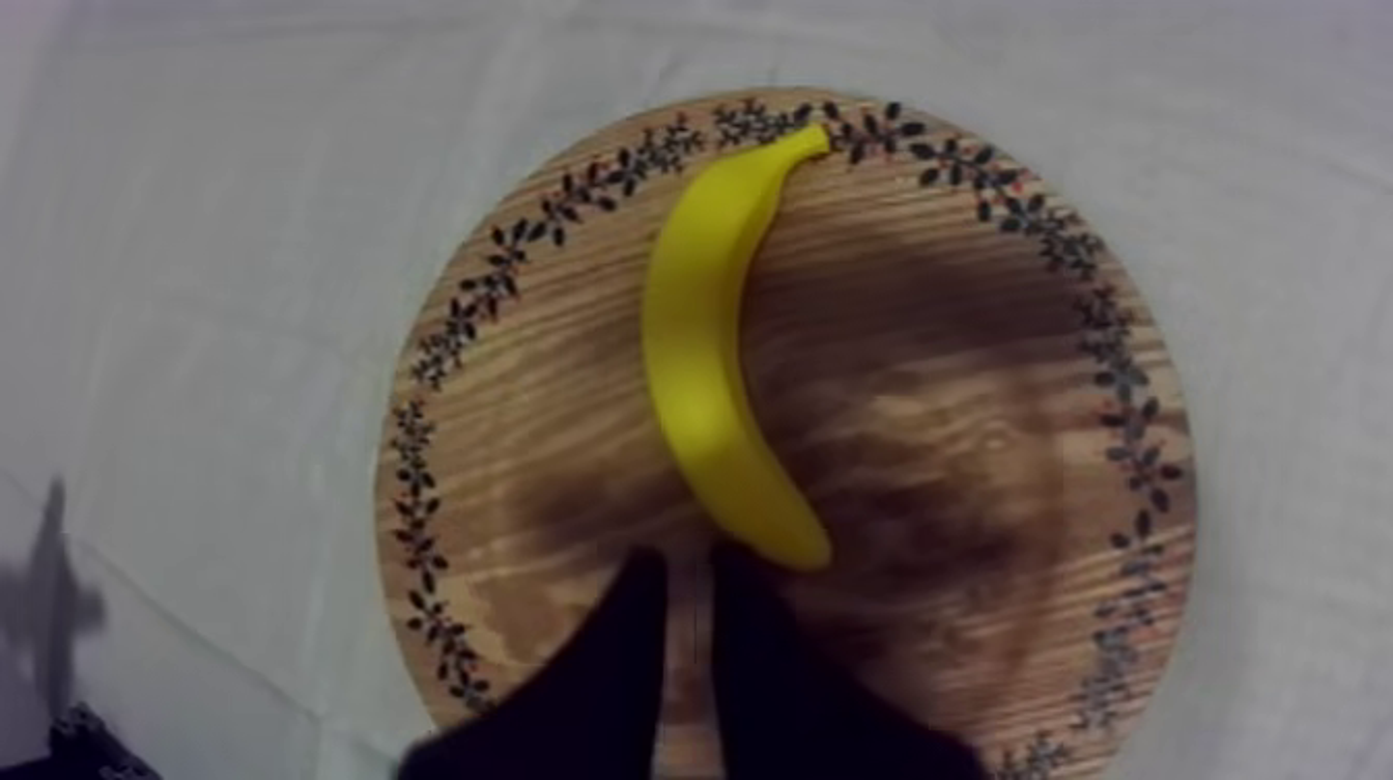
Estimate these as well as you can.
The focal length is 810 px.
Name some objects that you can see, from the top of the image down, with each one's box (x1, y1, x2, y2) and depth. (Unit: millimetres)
1. round wooden plate: [375, 89, 1196, 780]; 260 mm
2. yellow banana: [643, 127, 831, 570]; 257 mm

